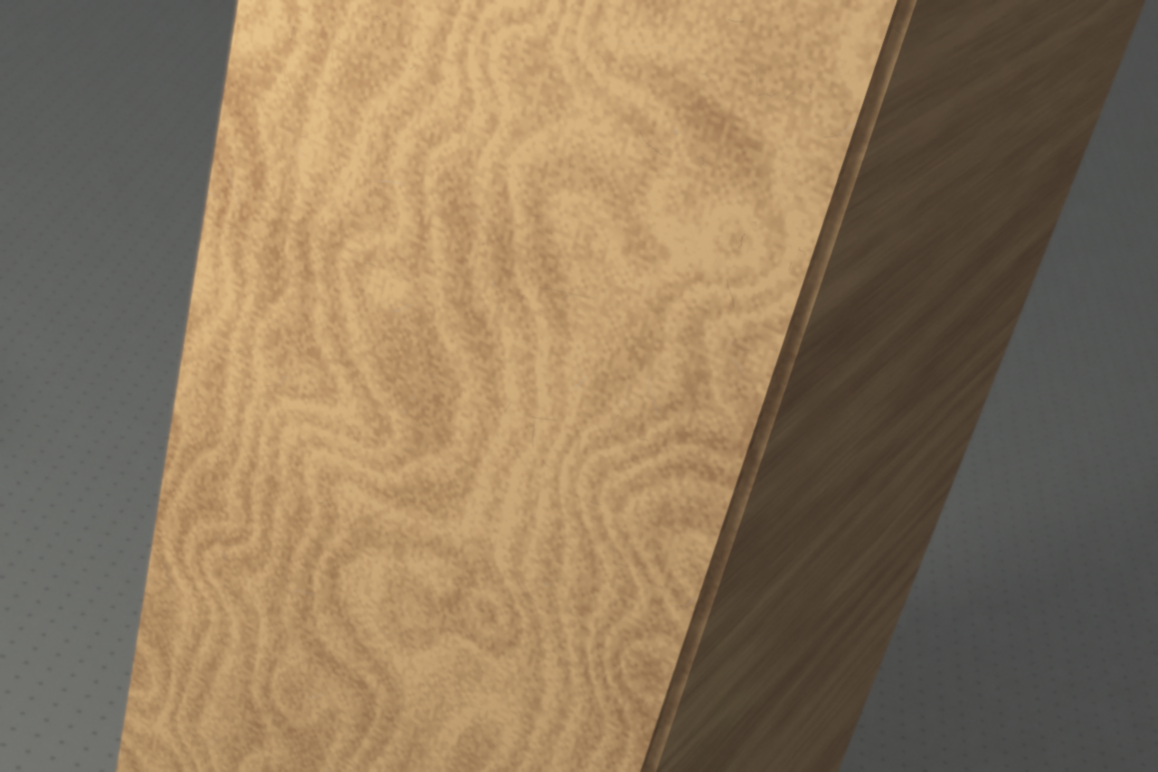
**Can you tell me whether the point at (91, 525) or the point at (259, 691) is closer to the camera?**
The point at (259, 691).

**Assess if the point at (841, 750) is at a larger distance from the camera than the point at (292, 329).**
Yes.

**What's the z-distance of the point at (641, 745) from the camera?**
Around 55.9 centimetres.

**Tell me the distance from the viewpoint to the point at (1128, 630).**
Around 124.6 centimetres.

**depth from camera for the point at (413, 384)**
Around 55.7 centimetres.

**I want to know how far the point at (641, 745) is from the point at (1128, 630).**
Around 76.6 centimetres.

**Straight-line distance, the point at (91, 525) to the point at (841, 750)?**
Around 45.5 centimetres.

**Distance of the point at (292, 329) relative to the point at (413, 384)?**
Around 4.4 centimetres.

